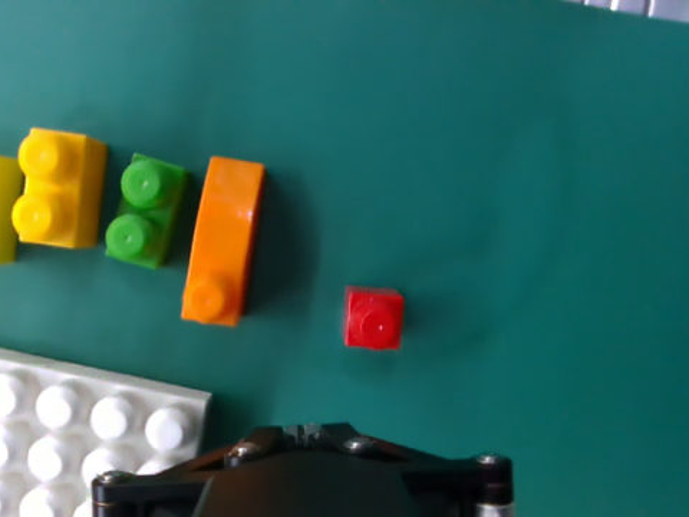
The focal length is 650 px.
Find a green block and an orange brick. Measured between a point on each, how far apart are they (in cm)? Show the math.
Green block: pixel (152, 184), depth ≈ 36.1 cm
Orange brick: pixel (228, 206), depth ≈ 36.9 cm
Offset across the image ≈ 4.3 cm
Depth offset = 36.9 - 36.1 = 0.8 cm
Total distance = √(offset across the image² + depth offset²) = √(4.3² + 0.8²) = 4.4 cm
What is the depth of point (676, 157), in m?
0.40
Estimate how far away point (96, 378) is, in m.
0.38
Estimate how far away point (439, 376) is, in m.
0.41
